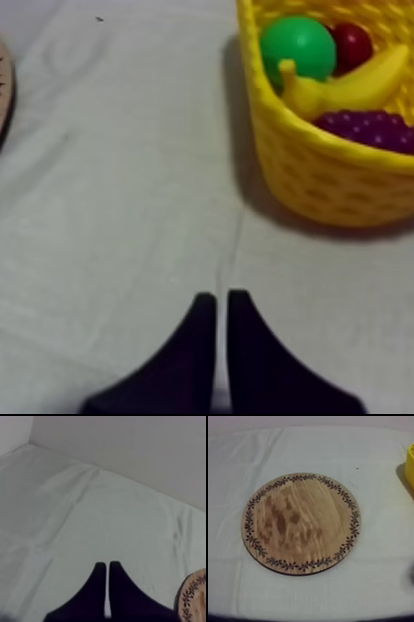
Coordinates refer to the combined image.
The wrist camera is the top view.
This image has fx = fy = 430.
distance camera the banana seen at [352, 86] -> 12.7 in from the camera.
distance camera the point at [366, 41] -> 13.7 in from the camera.
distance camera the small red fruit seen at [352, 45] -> 13.5 in from the camera.
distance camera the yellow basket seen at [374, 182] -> 8.8 in from the camera.
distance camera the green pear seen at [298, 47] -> 11.9 in from the camera.
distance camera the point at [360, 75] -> 12.9 in from the camera.
